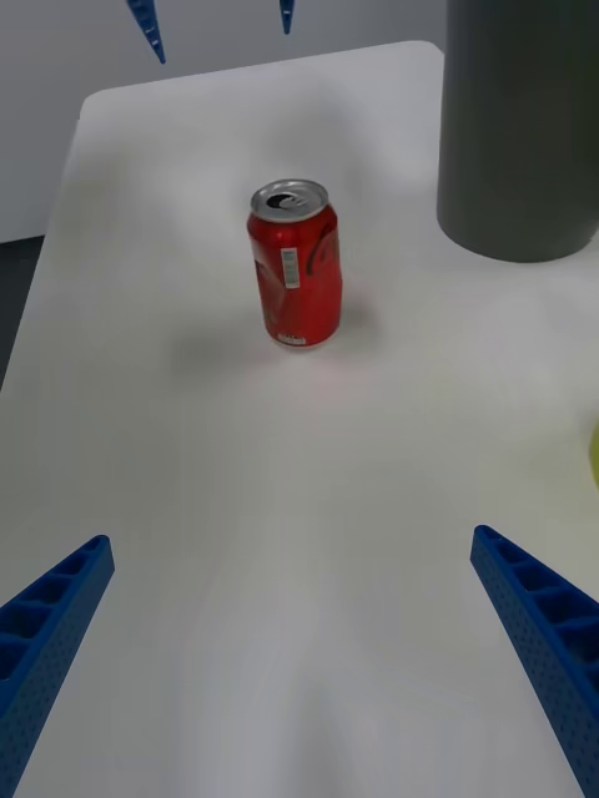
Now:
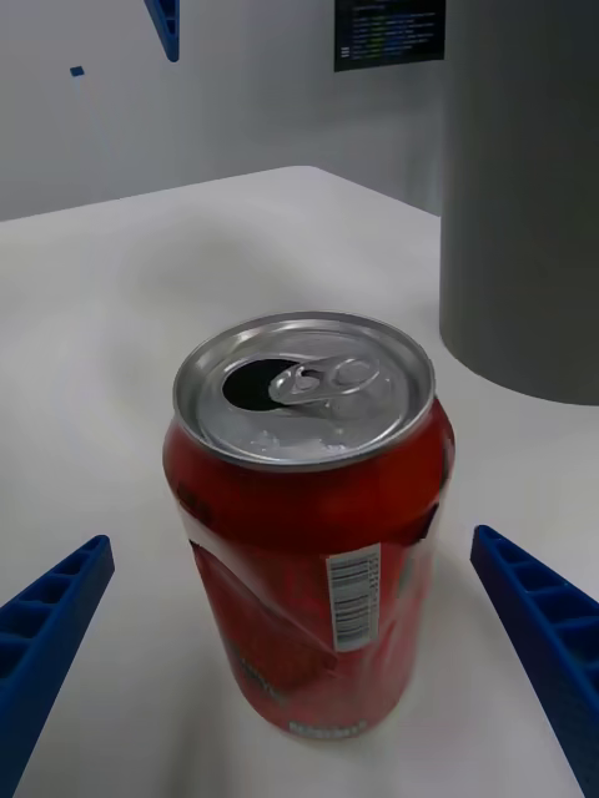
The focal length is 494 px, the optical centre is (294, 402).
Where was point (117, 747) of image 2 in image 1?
[217, 339]
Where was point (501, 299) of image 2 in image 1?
[463, 181]
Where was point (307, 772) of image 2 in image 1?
[283, 359]
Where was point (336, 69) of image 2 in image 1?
out of view
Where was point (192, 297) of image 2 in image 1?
[297, 155]
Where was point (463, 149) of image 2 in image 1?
[451, 80]
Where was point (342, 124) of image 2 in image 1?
out of view
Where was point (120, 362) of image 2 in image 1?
[243, 192]
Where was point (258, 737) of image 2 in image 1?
[269, 347]
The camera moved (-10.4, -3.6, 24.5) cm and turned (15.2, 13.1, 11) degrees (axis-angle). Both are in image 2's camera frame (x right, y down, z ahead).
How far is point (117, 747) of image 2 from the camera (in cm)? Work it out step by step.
Match in image 1: (217, 339)
Lens distortion: too large to triangulate
Depth by eye ≈ 16.3 cm
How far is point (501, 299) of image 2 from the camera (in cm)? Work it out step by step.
Match in image 1: (463, 181)
Lens distortion: small
Without the rotation = (463, 181) rotated by (-15.2, -13.1, -11) degrees = (308, 316)
Disparity in x = 308 - 501 = -193 px
Pixels from centre = 308 - 294 = 14 px
Depth = (focal length × move right - pixels from centre × move ahead) / disparity = (494 × (-10.4) - 14 × 24.5) / (-193) = (-5137.6 - 343) / (-193) = -5480.6 / (-193) = 28.4 cm
